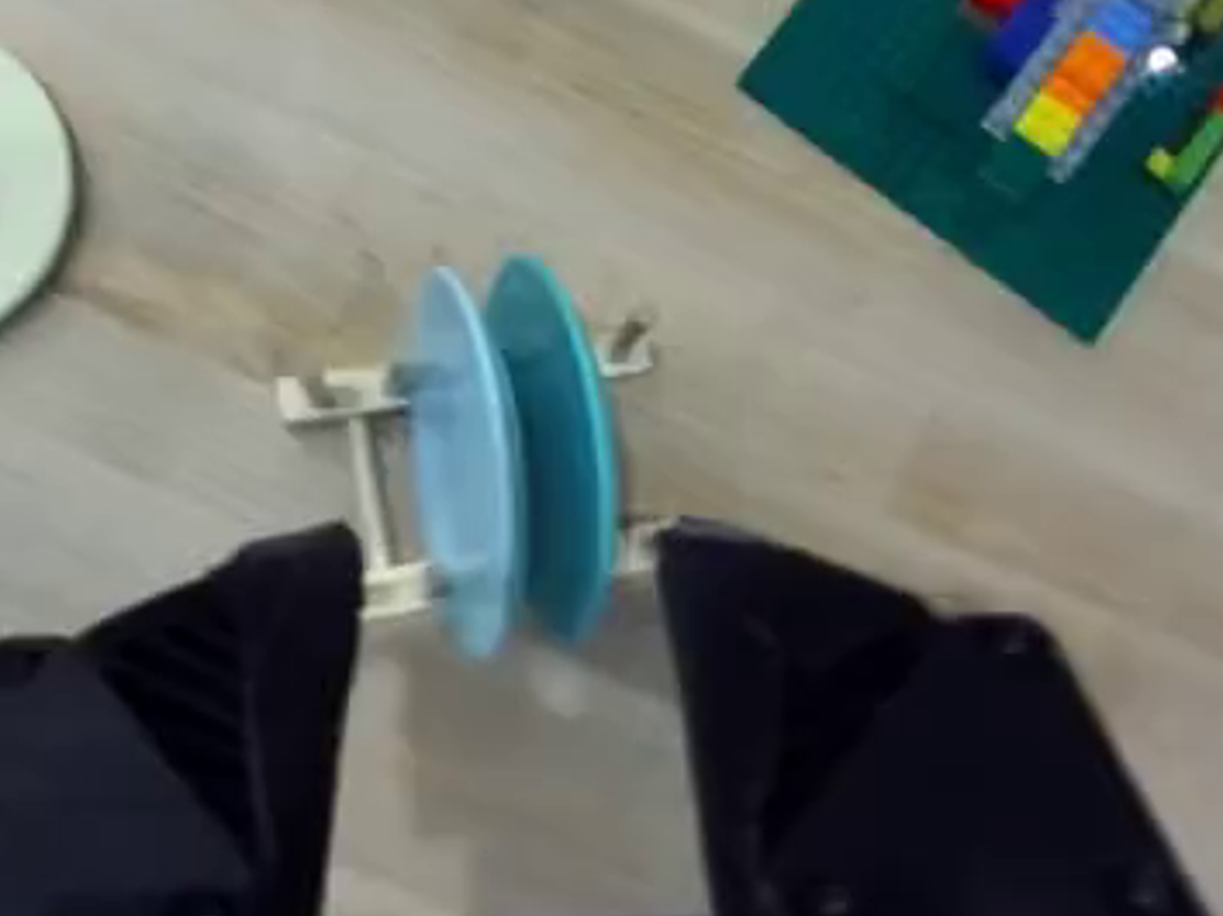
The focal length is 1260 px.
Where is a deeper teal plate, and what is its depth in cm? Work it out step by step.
Position in the image: (537, 330)
Endpoints: (532, 262), (587, 628)
Size in the image = √((587 - 532)² + (628 - 262)²) = 370 px
Real size ≈ 10.1 cm
Depth = focal length × real size / size in the image = 1260 × 10.1 / 370 = 34.4 cm
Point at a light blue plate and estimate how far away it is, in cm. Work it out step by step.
Position in the image: (492, 537)
Endpoints: (452, 270), (483, 656)
Size in the image = √((483 - 452)² + (656 - 270)²) = 387 px
Real size ≈ 10.8 cm
Depth = focal length × real size / size in the image = 1260 × 10.8 / 387 = 35.2 cm
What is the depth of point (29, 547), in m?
0.418
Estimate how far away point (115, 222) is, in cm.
43.4
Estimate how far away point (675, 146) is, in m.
0.455
